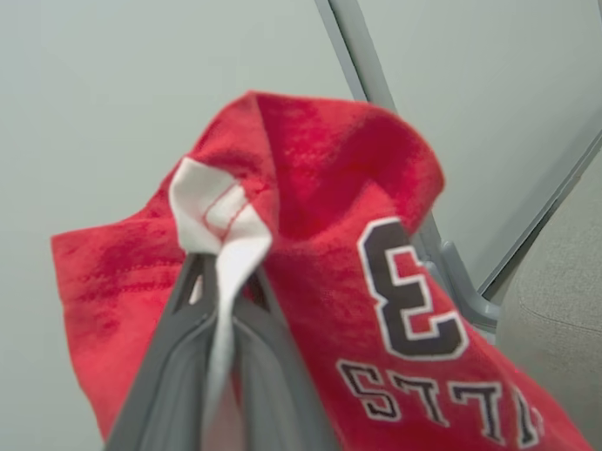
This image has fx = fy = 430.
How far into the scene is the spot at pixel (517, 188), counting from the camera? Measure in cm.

107.8 cm.

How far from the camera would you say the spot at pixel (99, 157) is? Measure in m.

0.437 m.

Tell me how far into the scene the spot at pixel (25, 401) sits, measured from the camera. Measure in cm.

40.1 cm.

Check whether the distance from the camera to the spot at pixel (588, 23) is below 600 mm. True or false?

False.

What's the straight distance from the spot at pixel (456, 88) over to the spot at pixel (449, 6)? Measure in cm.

15.4 cm.

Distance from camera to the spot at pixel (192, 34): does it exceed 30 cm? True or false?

True.

